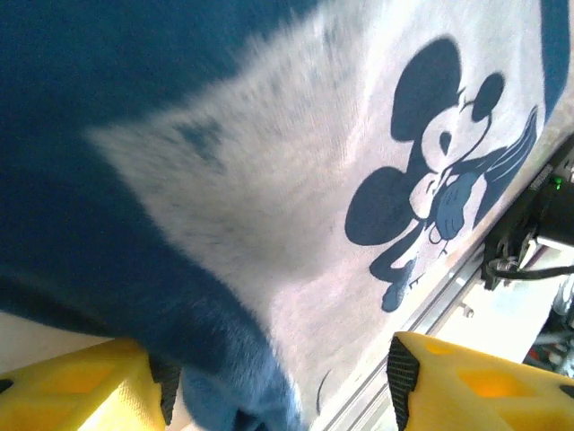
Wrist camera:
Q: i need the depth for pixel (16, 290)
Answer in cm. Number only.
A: 6.7
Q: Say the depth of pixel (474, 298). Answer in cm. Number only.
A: 31.7
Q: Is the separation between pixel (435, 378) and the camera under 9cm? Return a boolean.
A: True
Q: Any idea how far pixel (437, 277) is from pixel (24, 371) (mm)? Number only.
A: 231
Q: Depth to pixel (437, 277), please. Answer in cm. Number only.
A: 23.8
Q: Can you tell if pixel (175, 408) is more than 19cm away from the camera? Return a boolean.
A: False
